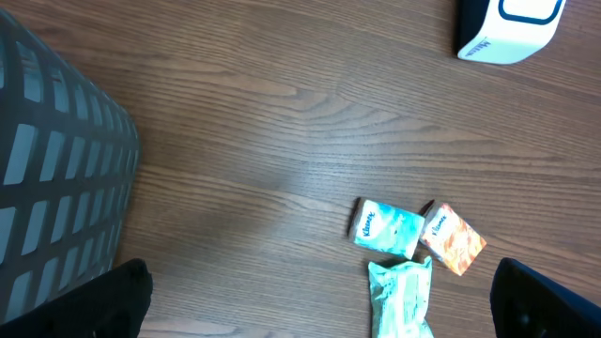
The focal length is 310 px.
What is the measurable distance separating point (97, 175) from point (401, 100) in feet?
1.069

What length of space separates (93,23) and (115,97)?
8.2 cm

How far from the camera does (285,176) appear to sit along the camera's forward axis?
357 mm

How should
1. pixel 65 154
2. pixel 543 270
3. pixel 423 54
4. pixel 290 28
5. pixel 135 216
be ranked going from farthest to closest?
pixel 543 270
pixel 423 54
pixel 290 28
pixel 135 216
pixel 65 154

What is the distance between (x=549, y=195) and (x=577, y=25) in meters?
0.236

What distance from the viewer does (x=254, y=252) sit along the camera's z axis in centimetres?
35.2

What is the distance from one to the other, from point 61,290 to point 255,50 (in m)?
0.286

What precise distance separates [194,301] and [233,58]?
27.9 centimetres

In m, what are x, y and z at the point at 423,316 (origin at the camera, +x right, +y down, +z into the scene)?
(0.144, 0.173, 0.357)

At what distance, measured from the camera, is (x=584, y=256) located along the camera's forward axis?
16.38 inches

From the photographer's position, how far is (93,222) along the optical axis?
21.6 centimetres

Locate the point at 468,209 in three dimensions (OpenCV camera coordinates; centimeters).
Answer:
(21.4, 5.1, 39.0)

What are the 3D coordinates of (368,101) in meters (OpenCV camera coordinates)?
(0.081, -0.083, 0.371)

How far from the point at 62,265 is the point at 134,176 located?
144 mm

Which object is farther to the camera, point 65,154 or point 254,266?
point 254,266

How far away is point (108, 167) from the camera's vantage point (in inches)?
8.77

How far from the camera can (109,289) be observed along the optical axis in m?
0.073

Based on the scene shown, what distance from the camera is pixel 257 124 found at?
35.2 centimetres

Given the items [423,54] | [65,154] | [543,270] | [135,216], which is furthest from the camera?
[543,270]

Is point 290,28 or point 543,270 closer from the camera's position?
point 290,28

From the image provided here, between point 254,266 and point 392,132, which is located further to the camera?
point 392,132

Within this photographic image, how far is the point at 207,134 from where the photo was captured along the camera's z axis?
1.129 feet

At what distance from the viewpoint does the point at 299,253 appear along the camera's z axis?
35.9 cm
